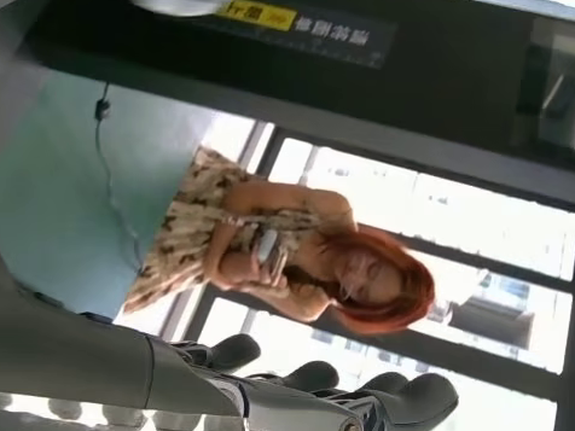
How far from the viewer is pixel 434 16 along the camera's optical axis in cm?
43.3

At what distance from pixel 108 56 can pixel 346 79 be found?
19.6 centimetres

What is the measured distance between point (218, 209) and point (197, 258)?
129 mm

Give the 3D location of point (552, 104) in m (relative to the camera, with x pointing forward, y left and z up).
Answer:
(0.387, -0.201, 0.084)

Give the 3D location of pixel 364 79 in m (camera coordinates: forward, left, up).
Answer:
(0.410, -0.061, 0.107)

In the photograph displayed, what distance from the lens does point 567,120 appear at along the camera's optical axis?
380mm

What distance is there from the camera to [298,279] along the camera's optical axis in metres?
1.233

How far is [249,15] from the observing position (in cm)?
44.8

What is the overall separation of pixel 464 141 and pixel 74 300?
52.7cm

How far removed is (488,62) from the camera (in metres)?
0.408

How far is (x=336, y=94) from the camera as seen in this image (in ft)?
1.334

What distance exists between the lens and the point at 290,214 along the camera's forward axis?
3.974 ft

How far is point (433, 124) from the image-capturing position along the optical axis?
0.387m

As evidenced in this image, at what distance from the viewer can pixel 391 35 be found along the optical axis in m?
0.427

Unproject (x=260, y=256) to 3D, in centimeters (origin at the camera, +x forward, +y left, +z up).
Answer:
(106.6, 5.4, -8.5)

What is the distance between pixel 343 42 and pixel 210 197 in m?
0.844
